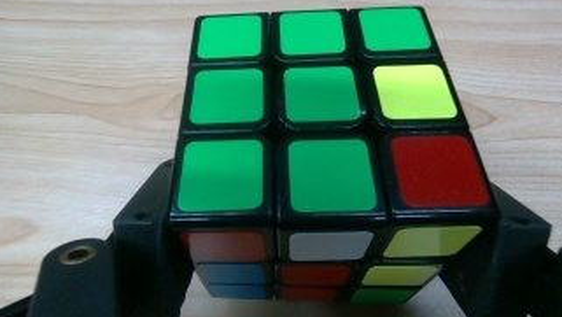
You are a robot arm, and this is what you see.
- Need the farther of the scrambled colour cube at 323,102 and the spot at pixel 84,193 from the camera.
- the spot at pixel 84,193
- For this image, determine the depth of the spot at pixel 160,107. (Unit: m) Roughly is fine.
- 0.16 metres
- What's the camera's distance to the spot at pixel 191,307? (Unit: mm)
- 116 millimetres
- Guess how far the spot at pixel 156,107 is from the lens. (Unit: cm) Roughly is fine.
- 16 centimetres
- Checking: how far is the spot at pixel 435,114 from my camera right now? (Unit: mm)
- 69 millimetres
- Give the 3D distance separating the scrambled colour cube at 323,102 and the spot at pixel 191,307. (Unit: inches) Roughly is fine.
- 3 inches
